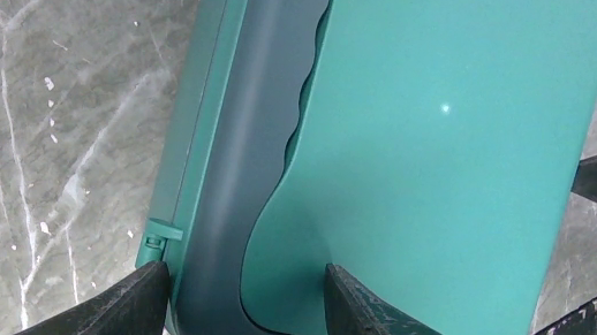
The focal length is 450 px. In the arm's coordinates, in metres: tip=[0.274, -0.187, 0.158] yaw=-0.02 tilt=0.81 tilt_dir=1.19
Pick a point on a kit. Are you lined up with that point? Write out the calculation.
Kit: at (438, 112)
Spot straight below the gripper: (267, 275)
Error right in the picture ~ 0.061 m
Error up in the picture ~ 0.054 m
Picture right, in the arm's axes = (cos(yaw), sin(yaw)) = (cos(-0.02), sin(-0.02)) = (1.000, -0.020)
Picture up, in the arm's axes = (-sin(yaw), cos(yaw)) = (0.020, 1.000)
Move = error right * picture right + error up * picture up = 0.061 * (1.000, -0.020) + 0.054 * (0.020, 1.000) = (0.062, 0.053) m
New position = tip + move = (0.274, -0.187) + (0.062, 0.053) = (0.336, -0.134) m
Distance to move = sqrt(0.062**2 + 0.053**2) = 0.082 m
Lined up (within 0.02 m)? 0.082 >= 0.02, so no
